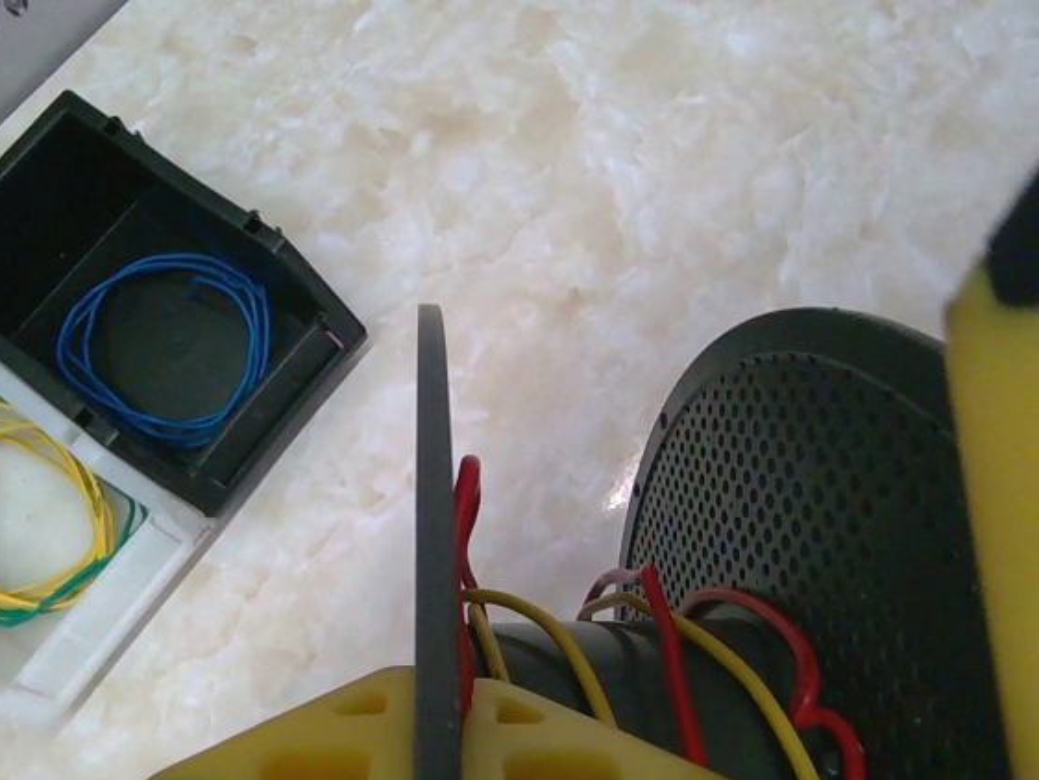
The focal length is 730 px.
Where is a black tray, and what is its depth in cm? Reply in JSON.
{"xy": [80, 202], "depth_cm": 38.5}
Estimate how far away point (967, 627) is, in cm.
9.0
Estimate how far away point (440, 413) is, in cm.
8.4
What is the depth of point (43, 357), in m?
0.40
